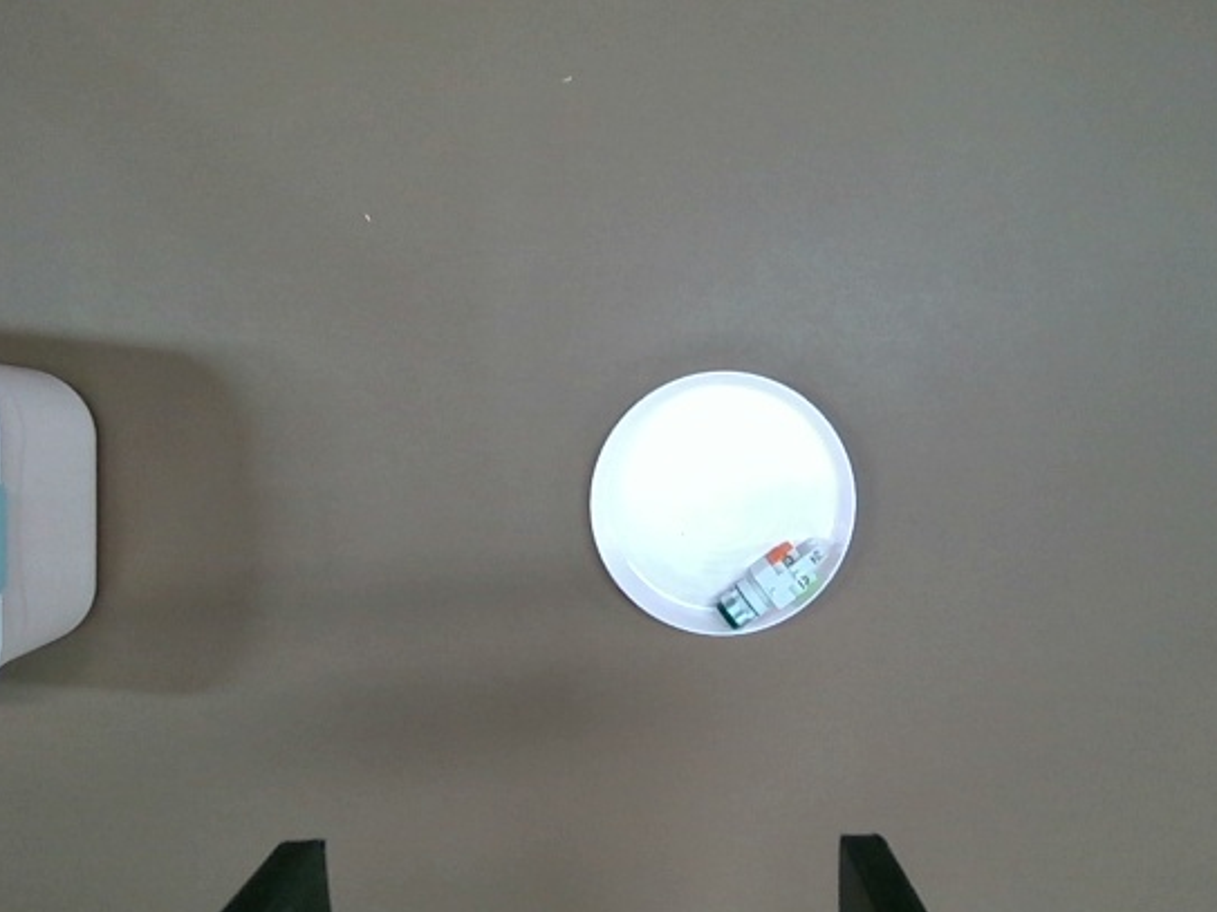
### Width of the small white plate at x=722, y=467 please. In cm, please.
18.5

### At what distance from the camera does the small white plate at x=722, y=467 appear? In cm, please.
61.6

